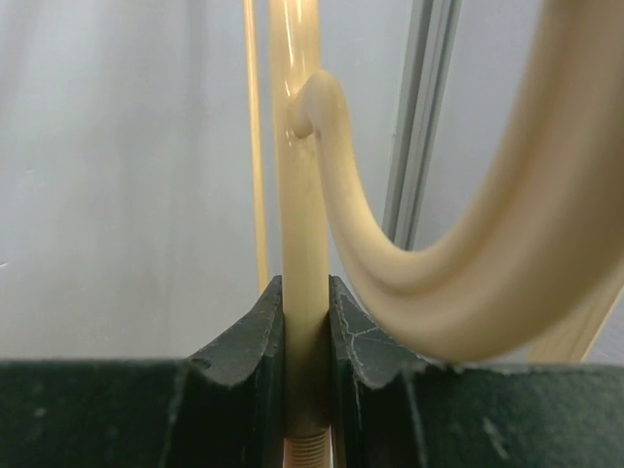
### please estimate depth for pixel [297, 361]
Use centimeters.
10.6cm

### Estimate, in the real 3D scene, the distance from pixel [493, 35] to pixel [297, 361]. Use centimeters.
35.8cm

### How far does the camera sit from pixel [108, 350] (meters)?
0.314m

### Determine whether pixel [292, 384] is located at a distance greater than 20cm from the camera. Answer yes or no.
no

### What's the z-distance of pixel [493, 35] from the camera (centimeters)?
35.6cm

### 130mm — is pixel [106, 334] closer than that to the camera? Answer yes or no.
no

